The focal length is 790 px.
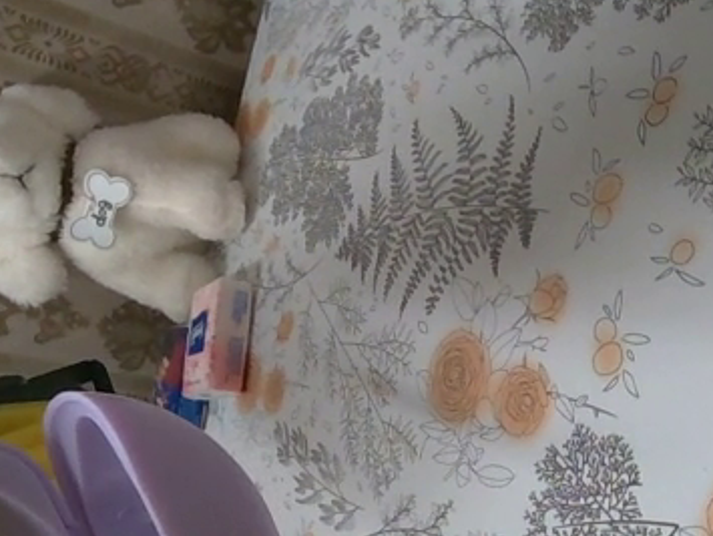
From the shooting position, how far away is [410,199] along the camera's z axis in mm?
389

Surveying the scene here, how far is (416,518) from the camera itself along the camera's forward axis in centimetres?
32.7

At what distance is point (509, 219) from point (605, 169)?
50mm

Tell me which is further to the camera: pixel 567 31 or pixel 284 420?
pixel 284 420

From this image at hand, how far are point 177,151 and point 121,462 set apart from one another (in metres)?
0.501

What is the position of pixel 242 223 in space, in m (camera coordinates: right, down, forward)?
(-0.081, -0.030, 0.559)

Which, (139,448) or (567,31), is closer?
(139,448)

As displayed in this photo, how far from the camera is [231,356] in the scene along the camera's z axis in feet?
1.671

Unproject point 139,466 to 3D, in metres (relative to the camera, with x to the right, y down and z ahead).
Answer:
(-0.024, 0.022, 0.085)

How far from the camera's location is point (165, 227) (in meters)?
0.574

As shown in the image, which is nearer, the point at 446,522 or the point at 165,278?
the point at 446,522

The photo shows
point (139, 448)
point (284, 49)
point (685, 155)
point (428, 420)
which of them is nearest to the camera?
point (139, 448)

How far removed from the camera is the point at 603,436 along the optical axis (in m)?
0.254

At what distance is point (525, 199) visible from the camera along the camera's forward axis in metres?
0.316

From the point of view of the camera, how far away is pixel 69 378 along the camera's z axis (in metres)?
0.172

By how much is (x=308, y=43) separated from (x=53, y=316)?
1.020ft

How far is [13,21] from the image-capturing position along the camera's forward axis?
2.042 ft

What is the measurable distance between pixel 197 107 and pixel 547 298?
47.9 cm

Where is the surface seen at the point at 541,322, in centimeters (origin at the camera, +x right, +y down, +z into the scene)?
(6.9, 2.0, 29.1)

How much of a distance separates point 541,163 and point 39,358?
1.613 feet

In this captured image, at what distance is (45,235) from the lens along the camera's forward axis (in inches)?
22.12

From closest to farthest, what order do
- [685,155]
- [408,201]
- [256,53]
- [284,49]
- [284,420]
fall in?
1. [685,155]
2. [408,201]
3. [284,420]
4. [284,49]
5. [256,53]
